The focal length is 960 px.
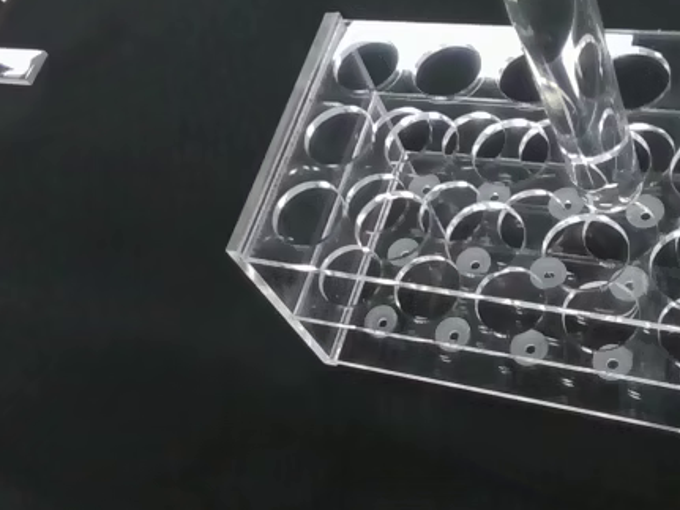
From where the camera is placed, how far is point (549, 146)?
0.301 meters

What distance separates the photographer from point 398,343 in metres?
0.297

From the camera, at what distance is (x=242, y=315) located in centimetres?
32.4

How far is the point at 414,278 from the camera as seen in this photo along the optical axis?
0.299m

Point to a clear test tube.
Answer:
(554,27)

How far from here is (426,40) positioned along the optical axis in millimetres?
265

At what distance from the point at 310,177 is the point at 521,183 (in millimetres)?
76

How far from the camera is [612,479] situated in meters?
0.258

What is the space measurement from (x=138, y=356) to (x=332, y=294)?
0.081 meters

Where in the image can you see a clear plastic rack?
[587,278]

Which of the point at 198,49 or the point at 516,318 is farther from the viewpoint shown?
the point at 198,49

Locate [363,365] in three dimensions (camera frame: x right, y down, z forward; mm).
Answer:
(7, 34, 298)

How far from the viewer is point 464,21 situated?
0.356 metres

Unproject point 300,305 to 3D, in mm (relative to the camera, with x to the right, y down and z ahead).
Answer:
(-11, 14, 274)

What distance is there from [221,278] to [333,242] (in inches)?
2.71

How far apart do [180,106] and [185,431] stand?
13.7 cm

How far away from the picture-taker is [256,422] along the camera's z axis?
0.302 m

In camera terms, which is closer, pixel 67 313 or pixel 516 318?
pixel 516 318

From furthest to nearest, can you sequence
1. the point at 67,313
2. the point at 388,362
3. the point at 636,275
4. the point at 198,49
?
1. the point at 198,49
2. the point at 67,313
3. the point at 388,362
4. the point at 636,275
